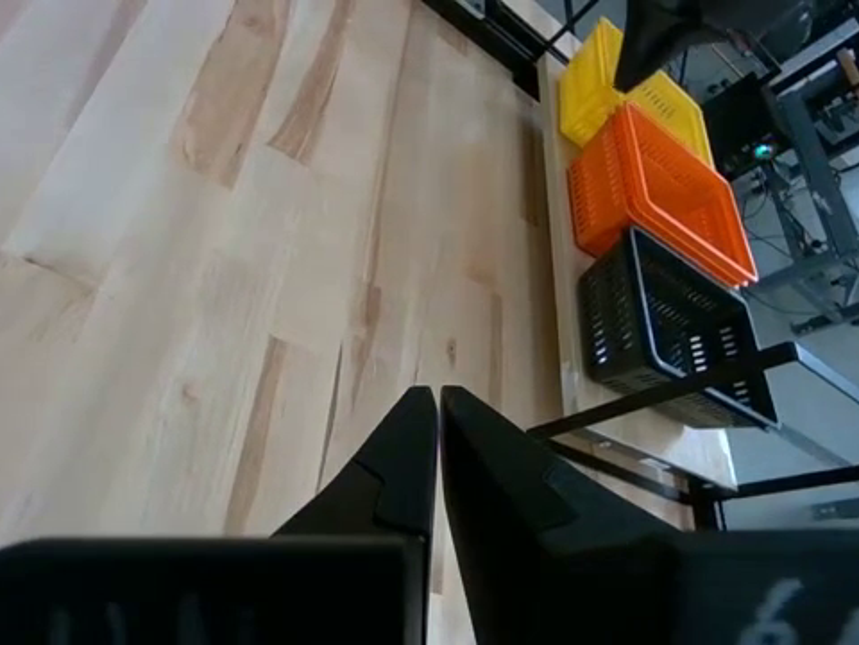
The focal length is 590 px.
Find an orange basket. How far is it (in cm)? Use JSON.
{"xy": [641, 185], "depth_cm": 41.8}
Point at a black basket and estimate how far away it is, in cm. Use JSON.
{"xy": [666, 323], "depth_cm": 47.5}
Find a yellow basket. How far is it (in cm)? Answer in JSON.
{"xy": [589, 99], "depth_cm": 50.3}
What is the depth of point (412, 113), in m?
0.480
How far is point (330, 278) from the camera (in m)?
0.361
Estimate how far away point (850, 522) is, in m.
2.460
